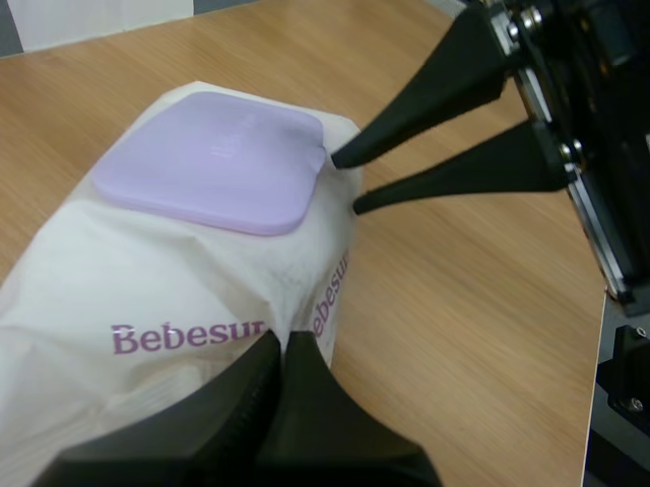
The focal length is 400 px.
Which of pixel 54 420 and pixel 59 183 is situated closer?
pixel 54 420

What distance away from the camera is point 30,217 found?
20.2 cm

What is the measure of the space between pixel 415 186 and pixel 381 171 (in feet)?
0.587

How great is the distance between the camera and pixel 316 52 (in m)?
0.401

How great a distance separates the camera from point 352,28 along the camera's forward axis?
0.462m

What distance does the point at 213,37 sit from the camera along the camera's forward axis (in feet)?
1.178

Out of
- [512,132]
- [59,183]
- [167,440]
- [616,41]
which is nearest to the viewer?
[167,440]

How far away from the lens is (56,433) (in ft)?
0.359

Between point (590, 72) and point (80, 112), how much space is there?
0.278 m

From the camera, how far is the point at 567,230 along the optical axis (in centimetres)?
36.2

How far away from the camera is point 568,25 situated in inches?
4.36

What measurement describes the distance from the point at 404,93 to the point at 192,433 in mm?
121

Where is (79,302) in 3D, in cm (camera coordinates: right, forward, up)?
(-7.0, 10.8, -1.7)

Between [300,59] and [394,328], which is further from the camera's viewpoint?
[300,59]

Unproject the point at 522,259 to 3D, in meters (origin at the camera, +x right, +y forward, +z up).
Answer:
(0.153, 0.317, -0.013)

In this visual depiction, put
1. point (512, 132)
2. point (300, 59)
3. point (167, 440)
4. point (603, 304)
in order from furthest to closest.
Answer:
point (300, 59) → point (603, 304) → point (512, 132) → point (167, 440)

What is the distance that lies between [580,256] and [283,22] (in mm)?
371

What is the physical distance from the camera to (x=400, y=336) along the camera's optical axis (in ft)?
0.776

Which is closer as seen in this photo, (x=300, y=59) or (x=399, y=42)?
(x=300, y=59)

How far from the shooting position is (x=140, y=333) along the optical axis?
0.112m

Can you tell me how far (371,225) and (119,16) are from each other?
0.262 m

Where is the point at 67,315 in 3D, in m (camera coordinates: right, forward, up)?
(-0.072, 0.107, -0.020)

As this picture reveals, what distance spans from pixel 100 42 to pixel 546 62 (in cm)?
32.1
